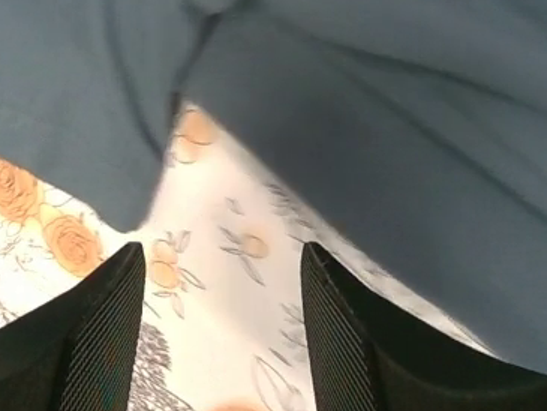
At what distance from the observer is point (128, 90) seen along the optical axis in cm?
19.1

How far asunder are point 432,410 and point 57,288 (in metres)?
0.220

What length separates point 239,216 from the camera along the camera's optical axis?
194 millimetres

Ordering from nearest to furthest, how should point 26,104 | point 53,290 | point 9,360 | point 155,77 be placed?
point 9,360 < point 155,77 < point 26,104 < point 53,290

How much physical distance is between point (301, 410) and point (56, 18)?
16.1 cm

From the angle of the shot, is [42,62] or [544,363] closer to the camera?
[544,363]

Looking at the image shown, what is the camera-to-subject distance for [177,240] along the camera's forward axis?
0.209 meters

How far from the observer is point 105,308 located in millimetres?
101

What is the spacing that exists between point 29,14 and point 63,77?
0.081 ft

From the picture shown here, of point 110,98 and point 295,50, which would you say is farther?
point 110,98

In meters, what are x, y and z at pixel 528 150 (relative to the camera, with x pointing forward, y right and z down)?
(0.149, 0.062, -0.014)

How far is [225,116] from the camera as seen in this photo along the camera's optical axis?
0.180 meters

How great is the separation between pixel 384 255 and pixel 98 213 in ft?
0.357

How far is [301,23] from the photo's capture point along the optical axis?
0.520 feet

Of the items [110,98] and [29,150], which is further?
[29,150]

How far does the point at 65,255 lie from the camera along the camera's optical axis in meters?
0.237

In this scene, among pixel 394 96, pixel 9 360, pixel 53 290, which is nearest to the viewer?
pixel 9 360

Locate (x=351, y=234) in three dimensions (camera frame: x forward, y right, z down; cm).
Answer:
(17.8, 2.3, 0.8)

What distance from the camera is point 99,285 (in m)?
0.110

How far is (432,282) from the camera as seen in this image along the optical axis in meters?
0.173

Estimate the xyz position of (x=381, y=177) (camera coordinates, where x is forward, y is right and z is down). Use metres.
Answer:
(0.167, 0.030, -0.008)

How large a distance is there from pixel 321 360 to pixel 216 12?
0.102 meters
